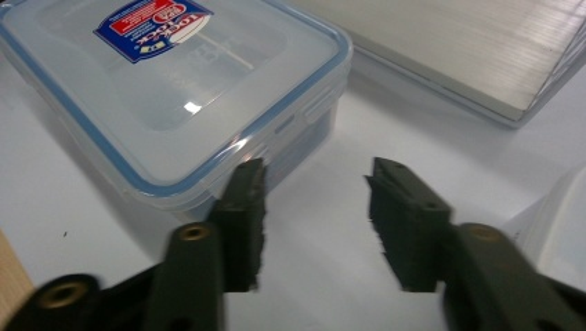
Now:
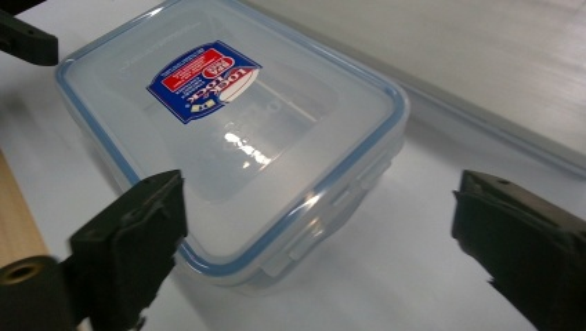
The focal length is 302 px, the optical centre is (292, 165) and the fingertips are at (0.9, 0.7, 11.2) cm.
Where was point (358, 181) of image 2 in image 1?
[303, 114]
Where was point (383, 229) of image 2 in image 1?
[333, 176]
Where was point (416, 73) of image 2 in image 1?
[368, 35]
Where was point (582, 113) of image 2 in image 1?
[510, 71]
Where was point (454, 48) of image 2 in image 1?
[402, 14]
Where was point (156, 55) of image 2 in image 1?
[104, 2]
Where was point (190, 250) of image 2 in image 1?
[134, 173]
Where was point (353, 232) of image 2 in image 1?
[304, 179]
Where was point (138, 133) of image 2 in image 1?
[83, 71]
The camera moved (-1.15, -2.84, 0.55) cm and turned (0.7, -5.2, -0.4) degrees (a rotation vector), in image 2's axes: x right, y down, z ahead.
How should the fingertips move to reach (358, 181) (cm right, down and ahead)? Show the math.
Match in image 1: (303, 114)
Lens distortion: small
Without the rotation = (303, 114) rotated by (-0.7, 5.2, 0.4) degrees = (331, 118)
Disparity in y = 118 - 181 = -63 px
Pixels from centre = 118 - 165 = -47 px
Depth = (focal length · move down - pixels from centre · move ahead) / disparity = (302 · (-2.84) - (-47) · 0.55) / (-63) = (-857.68 - (-25.85)) / (-63) = -831.83 / (-63) = 13.2 cm
Right of the camera = (x - centre x) · depth / focal length = (358 - 292) · 13.2 / 302 = 2.9 cm
Down from the camera = (y - centre y) · depth / focal length = (181 - 165) · 13.2 / 302 = 0.7 cm
Offset = (right, down, depth) - fingertips = (2.9, 0.7, 13.2) - (0.9, 0.7, 11.2) = (2.0, 0.0, 2.0) cm
Between the fingers? no
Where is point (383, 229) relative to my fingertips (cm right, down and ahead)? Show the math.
Match in image 1: (333, 176)
Lens distortion: small
Without the rotation = (333, 176) rotated by (-0.7, 5.2, 0.4) degrees = (361, 180)
Disparity in y = 180 - 229 = -49 px
Pixels from centre = 180 - 165 = 15 px
Depth = (focal length · move down - pixels from centre · move ahead) / disparity = (302 · (-2.84) - 15 · 0.55) / (-49) = (-857.68 - 8.25) / (-49) = -865.93 / (-49) = 17.7 cm
Right of the camera = (x - centre x) · depth / focal length = (383 - 292) · 17.7 / 302 = 5.3 cm
Down from the camera = (y - centre y) · depth / focal length = (229 - 165) · 17.7 / 302 = 3.8 cm
Offset = (right, down, depth) - fingertips = (5.3, 3.8, 17.7) - (0.9, 0.7, 11.2) = (4.4, 3.1, 6.5) cm
Between the fingers? no
